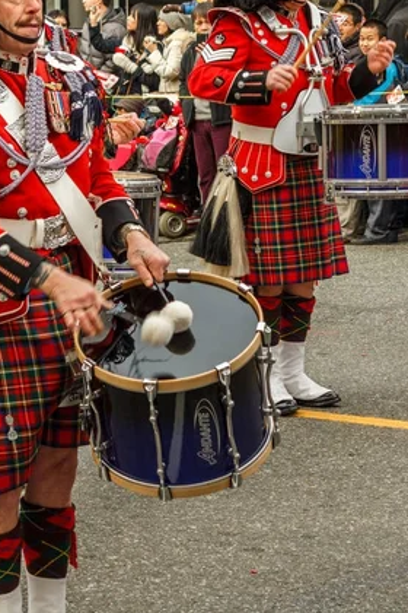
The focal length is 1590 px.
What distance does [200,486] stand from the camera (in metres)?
3.42

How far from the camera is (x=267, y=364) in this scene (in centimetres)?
354

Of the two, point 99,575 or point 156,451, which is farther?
point 99,575

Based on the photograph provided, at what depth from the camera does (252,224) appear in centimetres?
596

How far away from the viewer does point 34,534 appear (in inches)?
146

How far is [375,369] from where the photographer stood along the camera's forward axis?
274 inches

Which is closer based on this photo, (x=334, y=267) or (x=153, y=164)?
(x=334, y=267)

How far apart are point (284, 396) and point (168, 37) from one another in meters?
7.26

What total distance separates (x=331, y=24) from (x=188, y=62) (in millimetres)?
5146

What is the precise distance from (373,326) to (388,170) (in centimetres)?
99

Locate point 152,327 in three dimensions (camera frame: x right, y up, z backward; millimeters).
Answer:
(-110, -45, -3374)

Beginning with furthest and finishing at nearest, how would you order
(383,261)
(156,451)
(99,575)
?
(383,261) > (99,575) > (156,451)

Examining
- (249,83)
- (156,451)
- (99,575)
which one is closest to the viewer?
(156,451)

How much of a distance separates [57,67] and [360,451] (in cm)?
246

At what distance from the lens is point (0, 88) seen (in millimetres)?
3509

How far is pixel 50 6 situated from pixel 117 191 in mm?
15394

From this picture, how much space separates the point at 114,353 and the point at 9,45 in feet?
2.35

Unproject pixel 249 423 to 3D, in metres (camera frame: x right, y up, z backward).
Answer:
(0.10, -0.26, -3.50)

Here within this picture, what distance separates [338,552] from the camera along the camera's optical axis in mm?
4644

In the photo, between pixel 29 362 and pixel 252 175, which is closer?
pixel 29 362

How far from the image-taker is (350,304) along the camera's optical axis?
27.9 feet

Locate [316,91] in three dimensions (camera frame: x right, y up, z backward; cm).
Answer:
(42, 80, -594)

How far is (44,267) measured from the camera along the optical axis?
3349 mm
